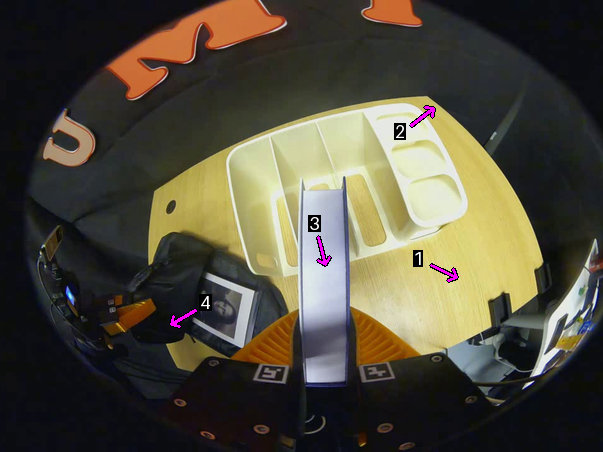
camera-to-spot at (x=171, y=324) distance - 319 mm.
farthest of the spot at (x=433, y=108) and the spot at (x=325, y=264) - The spot at (x=433, y=108).
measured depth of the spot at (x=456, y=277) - 293 mm.
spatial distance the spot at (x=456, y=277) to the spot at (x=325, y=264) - 337 mm.
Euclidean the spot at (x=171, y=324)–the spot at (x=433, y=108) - 971 mm.
